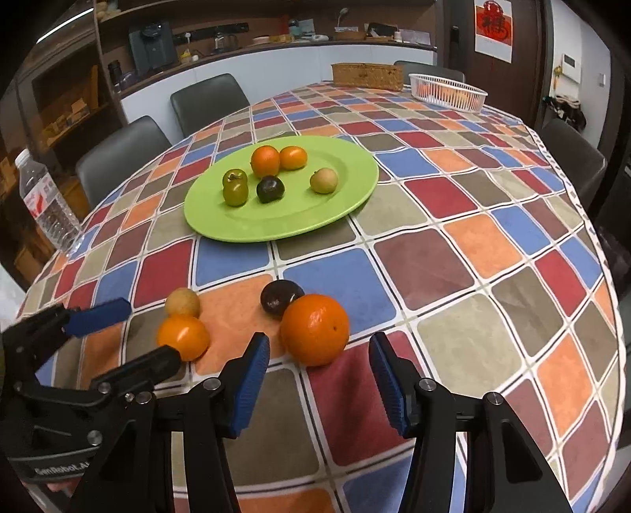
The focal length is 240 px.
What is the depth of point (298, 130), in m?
0.391
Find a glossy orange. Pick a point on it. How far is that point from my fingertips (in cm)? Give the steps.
Where the fingertips would meet: at (321, 339), depth ≈ 12.9 cm
Glossy orange: at (314, 324), depth ≈ 12.1 cm
Forward = object depth - fingertip depth = 12.1 - 12.9 = -0.8 cm
Right of the fingertips ≈ -0.4 cm
Down from the fingertips ≈ -1.0 cm
Distance = √(forward² + right² + down²) = √((-0.8)² + (-0.4)² + (-1.0)²) = 1.3 cm
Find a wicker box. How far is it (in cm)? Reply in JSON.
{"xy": [347, 73], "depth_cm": 66.3}
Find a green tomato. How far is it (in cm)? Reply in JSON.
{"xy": [235, 191], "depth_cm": 22.9}
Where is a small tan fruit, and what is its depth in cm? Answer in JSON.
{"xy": [182, 302], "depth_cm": 15.2}
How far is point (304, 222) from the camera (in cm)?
19.5
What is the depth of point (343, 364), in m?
0.140
